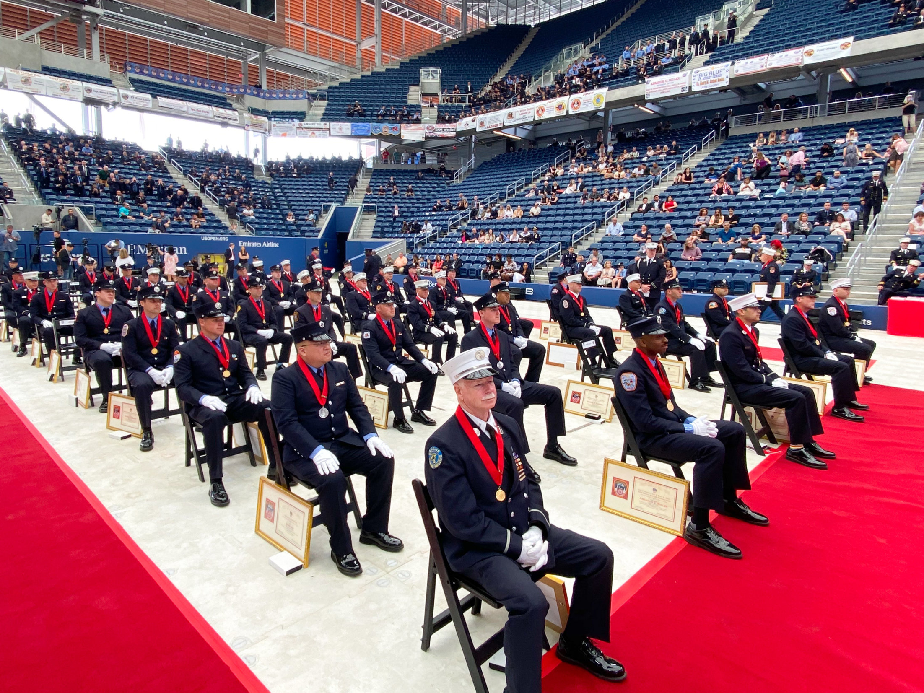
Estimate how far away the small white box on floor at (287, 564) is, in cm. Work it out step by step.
Edges: (268, 558), (302, 567)
Real size ≈ 22.6 cm
Size in the image = √((302 − 268)² + (567 − 558)²) = 35 px
Focal length ≈ 560 px
Distance = focal length × real size ÷ size in the image = 560 × 22.6 ÷ 35 = 361.6 cm
